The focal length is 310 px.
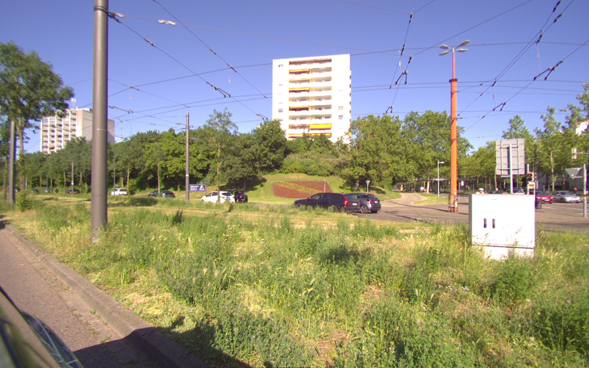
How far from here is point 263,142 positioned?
52.4 metres

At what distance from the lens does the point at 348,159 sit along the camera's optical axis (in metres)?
49.1

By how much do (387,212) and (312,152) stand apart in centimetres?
3507

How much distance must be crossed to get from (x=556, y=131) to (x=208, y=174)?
165ft

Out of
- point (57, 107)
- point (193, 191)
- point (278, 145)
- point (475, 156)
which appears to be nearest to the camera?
point (57, 107)

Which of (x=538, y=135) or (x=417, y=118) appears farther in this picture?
(x=417, y=118)

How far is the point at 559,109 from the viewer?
37.8 meters

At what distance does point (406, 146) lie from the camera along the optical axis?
68.4 meters

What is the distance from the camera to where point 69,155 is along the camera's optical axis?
5063 centimetres

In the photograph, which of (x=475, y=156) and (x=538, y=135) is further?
(x=475, y=156)

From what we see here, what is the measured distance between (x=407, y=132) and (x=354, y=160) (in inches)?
1163

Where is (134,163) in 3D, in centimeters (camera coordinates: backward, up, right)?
(-3733, 229, -1894)

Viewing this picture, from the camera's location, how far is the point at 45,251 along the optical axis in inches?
266

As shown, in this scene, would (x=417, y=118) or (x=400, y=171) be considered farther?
(x=417, y=118)

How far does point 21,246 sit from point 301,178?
4529 centimetres

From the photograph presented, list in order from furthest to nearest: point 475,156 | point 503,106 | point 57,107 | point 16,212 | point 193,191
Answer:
point 475,156 > point 193,191 > point 16,212 > point 57,107 > point 503,106

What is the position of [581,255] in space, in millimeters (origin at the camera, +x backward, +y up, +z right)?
(-5999, -1377, 5716)

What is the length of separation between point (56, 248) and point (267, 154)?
4602 cm

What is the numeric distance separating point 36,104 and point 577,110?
5136 centimetres

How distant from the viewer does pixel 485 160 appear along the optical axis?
217ft

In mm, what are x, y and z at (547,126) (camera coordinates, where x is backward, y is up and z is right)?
(-43926, 7844, 36955)

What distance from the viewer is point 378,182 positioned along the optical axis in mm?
49651

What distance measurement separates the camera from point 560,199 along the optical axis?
3682 cm
